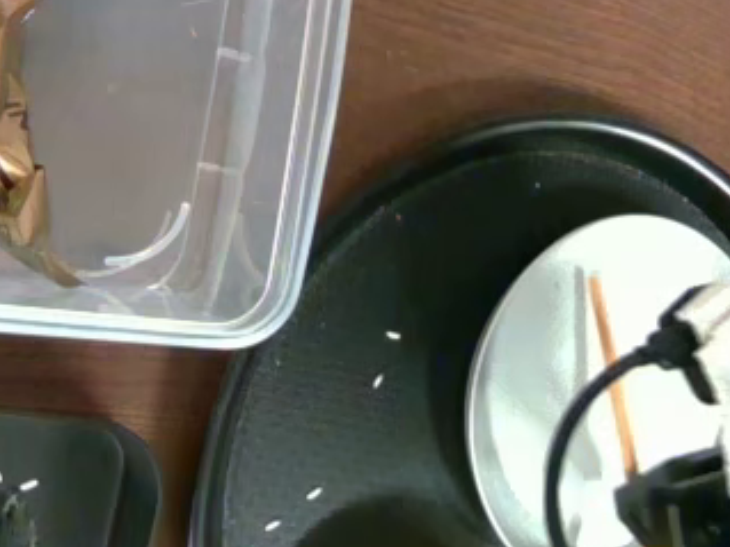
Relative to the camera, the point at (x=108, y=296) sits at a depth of 287 mm.
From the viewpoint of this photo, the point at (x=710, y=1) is 404 mm away.
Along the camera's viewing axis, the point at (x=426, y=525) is 338 mm out.
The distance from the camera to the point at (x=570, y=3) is 370 mm.
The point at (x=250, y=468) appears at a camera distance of 308 mm.
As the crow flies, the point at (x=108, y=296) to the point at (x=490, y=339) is 165 mm.
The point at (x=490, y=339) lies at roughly 339 mm from the camera.
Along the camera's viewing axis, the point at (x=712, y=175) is 374 mm out.
